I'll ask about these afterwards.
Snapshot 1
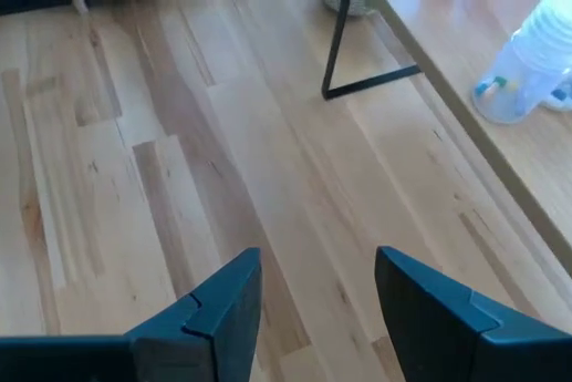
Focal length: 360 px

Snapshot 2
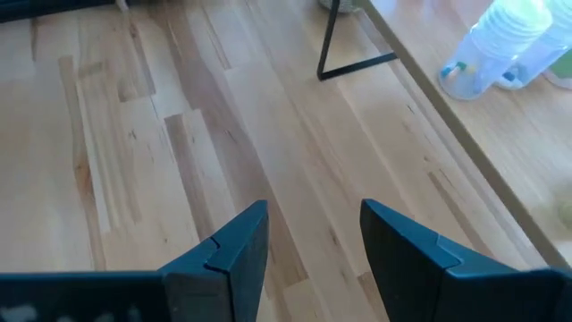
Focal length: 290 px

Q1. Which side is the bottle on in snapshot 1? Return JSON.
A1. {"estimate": "right"}

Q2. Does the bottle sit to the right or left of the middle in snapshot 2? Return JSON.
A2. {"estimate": "right"}

